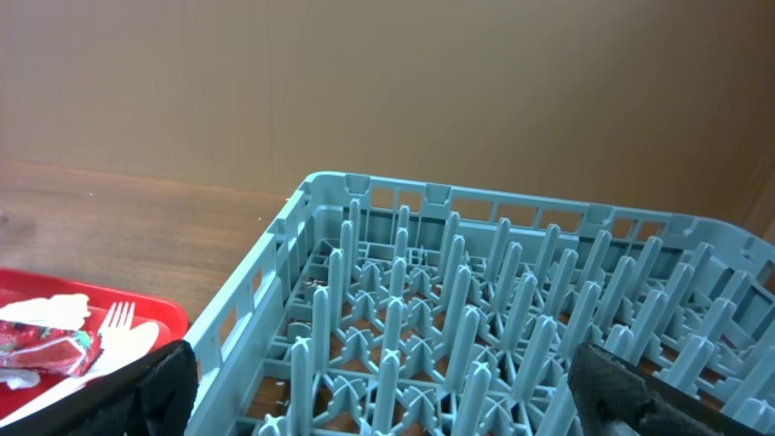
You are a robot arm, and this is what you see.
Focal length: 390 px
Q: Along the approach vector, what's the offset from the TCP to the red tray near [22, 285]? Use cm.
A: Roughly 23.4 centimeters.
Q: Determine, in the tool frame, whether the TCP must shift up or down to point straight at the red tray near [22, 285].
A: Down.
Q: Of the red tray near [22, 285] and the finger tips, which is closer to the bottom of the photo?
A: The finger tips.
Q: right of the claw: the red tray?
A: No.
